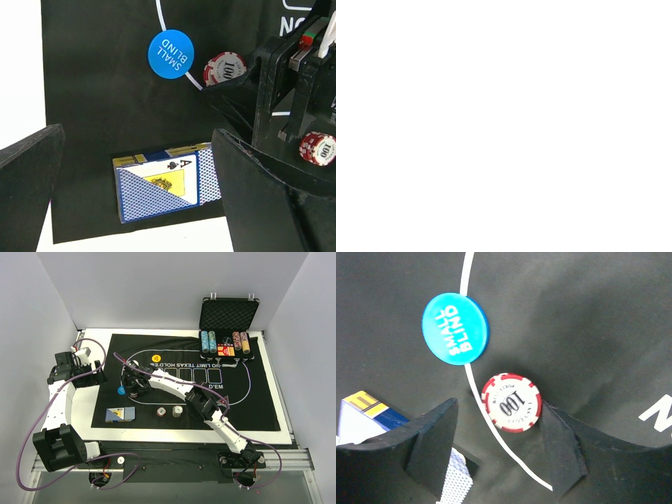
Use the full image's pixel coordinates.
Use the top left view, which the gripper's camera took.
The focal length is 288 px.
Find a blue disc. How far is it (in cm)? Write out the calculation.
Pixel: (171, 54)
Edges: (160, 76), (181, 32)
Span in pixels = sqrt((181 - 160)^2 + (76 - 32)^2) = 49 px
Real span: about 5.0 cm
Distance = focal length * real span / span in pixels = 288 * 5.0 / 49 = 29.4 cm
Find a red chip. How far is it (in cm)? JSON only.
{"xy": [224, 68], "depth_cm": 30.8}
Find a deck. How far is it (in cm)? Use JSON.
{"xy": [166, 182], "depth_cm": 30.4}
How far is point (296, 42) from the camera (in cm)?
18.5
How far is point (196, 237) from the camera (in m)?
0.355
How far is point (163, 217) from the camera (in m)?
0.336
